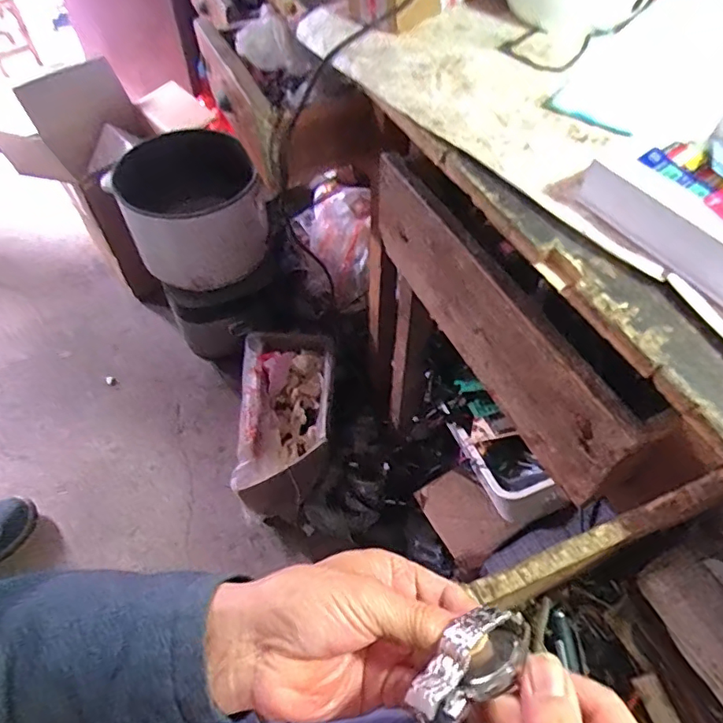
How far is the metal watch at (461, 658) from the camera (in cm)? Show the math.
Opposite edges: (508, 610), (438, 722)
True size ~ 6.2 cm
Size in the image = sqrt((508 - 438)**2 + (722 - 610)**2) = 132 px
Focal length ~ 540 px
Distance from the camera = focal length * true size / size in the image = 540 * 6.2 / 132 = 25.4 cm
